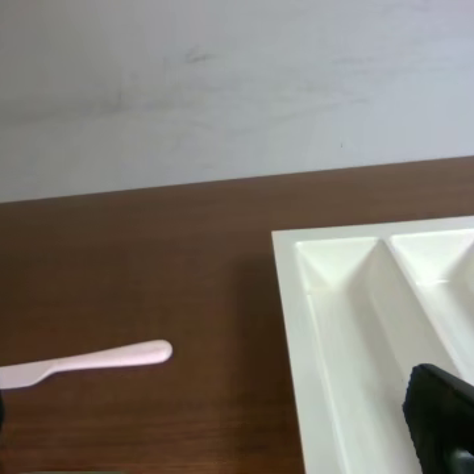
<question>What left-right shift would put the TCP in line with the handle at 145,353?
A) 48 mm to the right B) 48 mm to the left</question>
<answer>B</answer>
<question>How far forward is the handle at 145,353, measured from the fingertips along where the gripper points?
A) 188 mm B) 87 mm</question>
<answer>A</answer>
